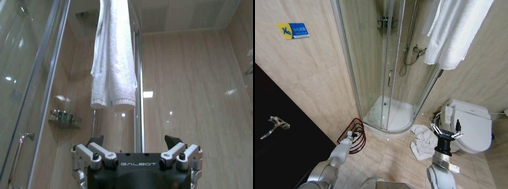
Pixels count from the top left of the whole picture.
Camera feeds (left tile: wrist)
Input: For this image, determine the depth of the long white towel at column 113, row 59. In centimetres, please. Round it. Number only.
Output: 54
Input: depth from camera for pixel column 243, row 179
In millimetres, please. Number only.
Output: 1043
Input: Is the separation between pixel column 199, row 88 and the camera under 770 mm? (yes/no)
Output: No.
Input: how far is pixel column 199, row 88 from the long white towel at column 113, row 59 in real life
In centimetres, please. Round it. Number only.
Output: 113
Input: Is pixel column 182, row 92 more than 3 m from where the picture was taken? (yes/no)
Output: No.
